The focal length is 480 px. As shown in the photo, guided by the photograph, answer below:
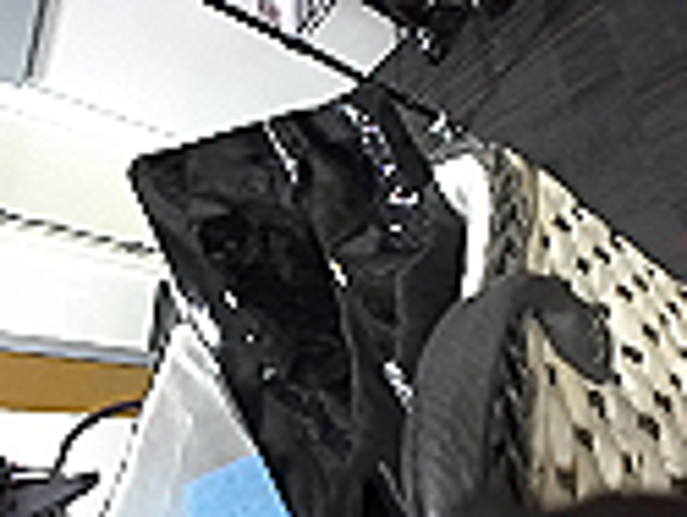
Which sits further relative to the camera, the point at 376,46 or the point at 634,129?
the point at 376,46

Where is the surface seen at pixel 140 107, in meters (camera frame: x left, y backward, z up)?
(0.782, -1.821, 0.581)

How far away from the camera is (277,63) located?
174.6cm

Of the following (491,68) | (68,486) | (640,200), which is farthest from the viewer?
(491,68)

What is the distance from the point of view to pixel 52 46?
1584 mm

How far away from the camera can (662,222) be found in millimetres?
962

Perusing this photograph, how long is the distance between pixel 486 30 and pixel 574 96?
1.444ft

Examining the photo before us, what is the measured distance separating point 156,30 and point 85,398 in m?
1.216

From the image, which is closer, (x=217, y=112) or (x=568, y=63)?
(x=568, y=63)

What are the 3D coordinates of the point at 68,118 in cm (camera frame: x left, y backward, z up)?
(105.6, -180.6, 53.8)

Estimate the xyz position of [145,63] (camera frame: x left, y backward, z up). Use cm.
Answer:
(70.1, -167.9, 69.1)

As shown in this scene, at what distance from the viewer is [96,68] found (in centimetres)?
166.9

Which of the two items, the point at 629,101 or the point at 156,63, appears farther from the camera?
the point at 156,63

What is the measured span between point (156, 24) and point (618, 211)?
1.482 meters

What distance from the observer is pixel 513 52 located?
1.374 meters

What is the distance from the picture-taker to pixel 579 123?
1.157m

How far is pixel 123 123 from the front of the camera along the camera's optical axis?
73.15 inches

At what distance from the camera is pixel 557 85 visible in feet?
4.036

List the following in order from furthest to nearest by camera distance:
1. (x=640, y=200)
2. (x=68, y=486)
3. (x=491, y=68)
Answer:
(x=491, y=68) > (x=640, y=200) > (x=68, y=486)

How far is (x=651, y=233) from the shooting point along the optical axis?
972 mm

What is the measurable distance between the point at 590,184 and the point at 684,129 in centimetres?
19.6

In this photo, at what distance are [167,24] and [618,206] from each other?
1.450m

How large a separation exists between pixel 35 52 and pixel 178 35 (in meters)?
0.487
